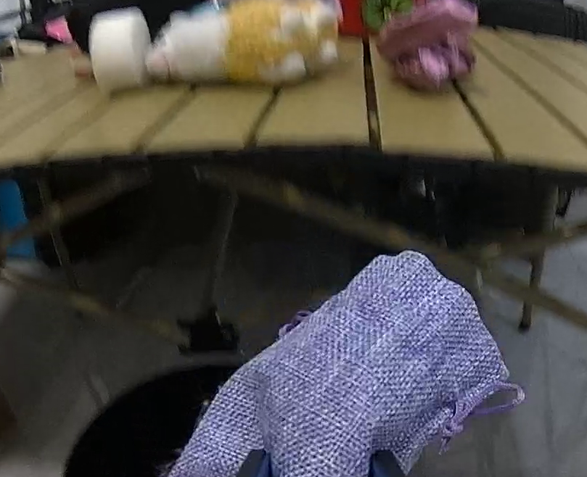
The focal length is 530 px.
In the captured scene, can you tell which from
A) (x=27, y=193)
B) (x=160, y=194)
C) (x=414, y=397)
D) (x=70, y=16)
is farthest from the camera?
(x=160, y=194)

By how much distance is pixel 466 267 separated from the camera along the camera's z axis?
350 mm

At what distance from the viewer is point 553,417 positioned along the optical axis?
0.691 metres

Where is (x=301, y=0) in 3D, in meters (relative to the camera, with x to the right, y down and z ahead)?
(0.004, -0.181, 0.378)

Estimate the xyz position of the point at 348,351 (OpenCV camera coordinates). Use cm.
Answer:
(1.5, 3.1, 14.4)

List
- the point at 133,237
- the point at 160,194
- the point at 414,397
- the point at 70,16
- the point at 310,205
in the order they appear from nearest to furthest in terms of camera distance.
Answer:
the point at 414,397, the point at 310,205, the point at 70,16, the point at 133,237, the point at 160,194

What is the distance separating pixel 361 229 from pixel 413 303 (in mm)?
195

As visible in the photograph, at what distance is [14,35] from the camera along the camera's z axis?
0.894m

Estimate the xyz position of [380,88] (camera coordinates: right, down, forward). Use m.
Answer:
(0.057, -0.103, 0.351)

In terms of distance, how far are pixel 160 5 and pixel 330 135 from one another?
218 millimetres

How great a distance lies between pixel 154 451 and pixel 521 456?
49.0 centimetres

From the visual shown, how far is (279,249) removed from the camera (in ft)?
3.726

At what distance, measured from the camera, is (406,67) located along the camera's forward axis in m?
0.325

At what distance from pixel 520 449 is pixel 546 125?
1.738ft

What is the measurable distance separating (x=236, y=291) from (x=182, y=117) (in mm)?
727

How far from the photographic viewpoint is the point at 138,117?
318 mm

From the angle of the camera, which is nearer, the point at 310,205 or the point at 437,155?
the point at 437,155

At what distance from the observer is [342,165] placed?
0.246 metres

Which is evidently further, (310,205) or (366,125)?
(310,205)

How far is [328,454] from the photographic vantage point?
12.4cm

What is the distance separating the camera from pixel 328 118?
0.287 m
